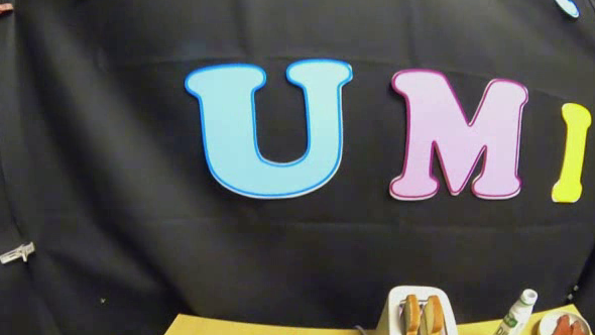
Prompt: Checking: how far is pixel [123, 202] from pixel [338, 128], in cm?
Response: 51.9

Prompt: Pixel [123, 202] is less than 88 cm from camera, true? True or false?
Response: true

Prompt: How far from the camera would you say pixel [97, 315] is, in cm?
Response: 69.6

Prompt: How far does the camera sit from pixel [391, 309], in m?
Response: 0.542

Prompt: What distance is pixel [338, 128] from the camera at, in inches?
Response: 25.9

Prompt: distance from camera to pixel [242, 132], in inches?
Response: 25.8

